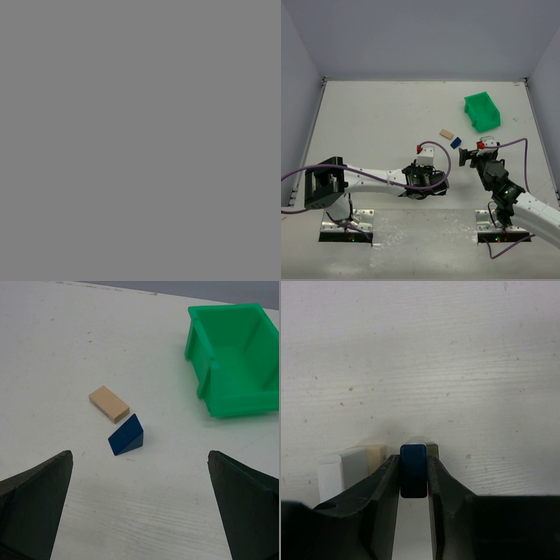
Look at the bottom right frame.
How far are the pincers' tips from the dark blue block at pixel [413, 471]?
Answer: 0.009 meters
